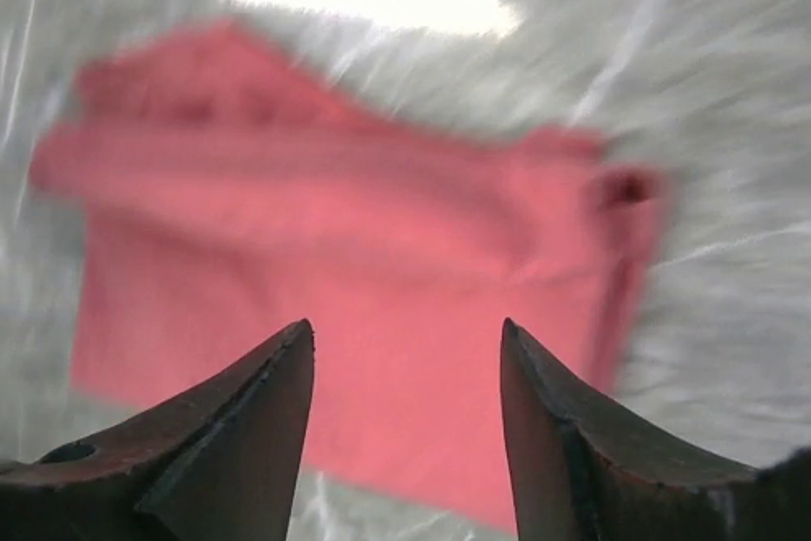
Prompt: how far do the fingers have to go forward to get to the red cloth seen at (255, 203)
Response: 10.8 centimetres.

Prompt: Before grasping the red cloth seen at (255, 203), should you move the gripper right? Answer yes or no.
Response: No.

